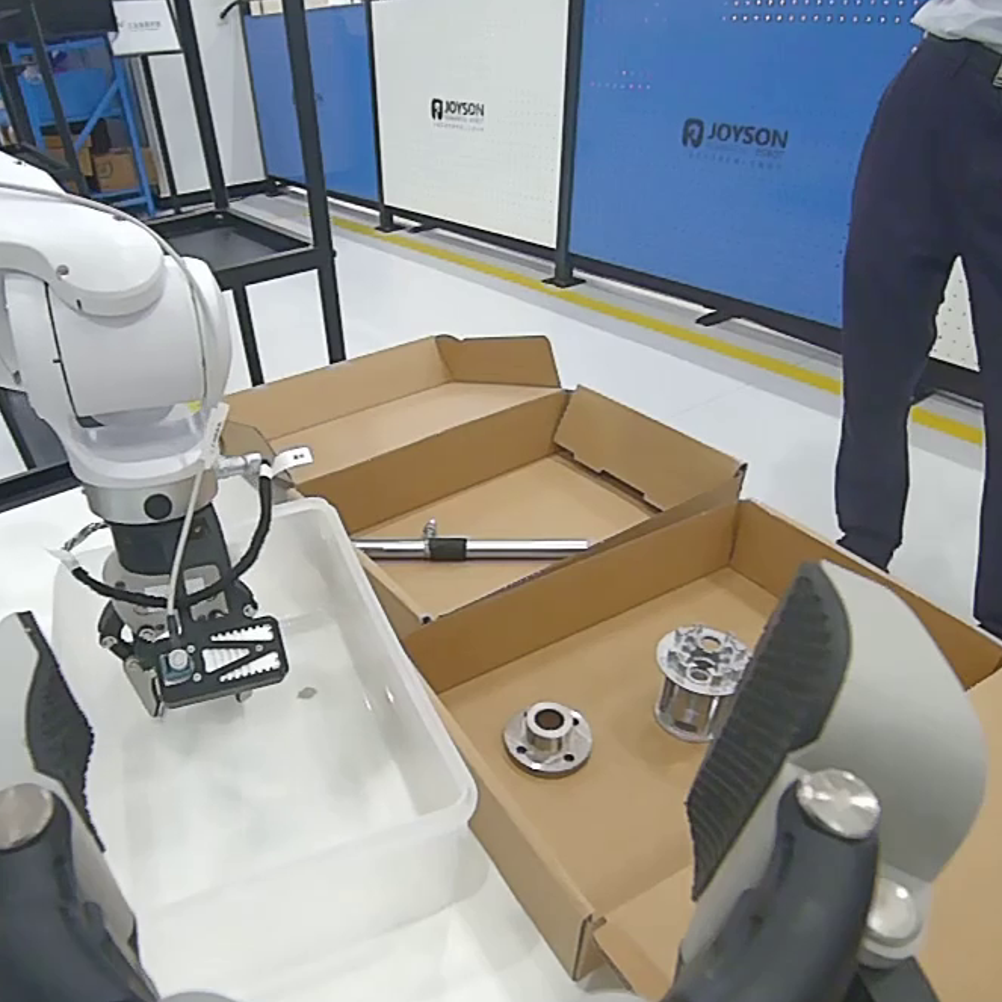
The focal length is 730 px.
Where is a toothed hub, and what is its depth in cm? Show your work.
Location: (698, 659)
Edge pixels: (680, 738), (709, 627)
Span in the image = sqrt((709 - 680)**2 + (738 - 627)**2) = 115 px
Actual span ~ 7.4 cm
Distance from the camera = focal length * actual span / span in the image = 730 * 7.4 / 115 = 47.0 cm
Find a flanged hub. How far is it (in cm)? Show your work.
Location: (546, 735)
Edge pixels: (511, 759), (587, 721)
Span in the image = sqrt((587 - 511)**2 + (759 - 721)**2) = 85 px
Actual span ~ 5.4 cm
Distance from the camera = focal length * actual span / span in the image = 730 * 5.4 / 85 = 46.4 cm
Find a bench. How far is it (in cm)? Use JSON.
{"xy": [399, 936], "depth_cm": 36.8}
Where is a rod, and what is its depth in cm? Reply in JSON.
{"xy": [475, 547], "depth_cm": 62.5}
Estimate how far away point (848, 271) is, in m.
1.065
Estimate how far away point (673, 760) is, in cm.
45.0
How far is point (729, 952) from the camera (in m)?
0.067
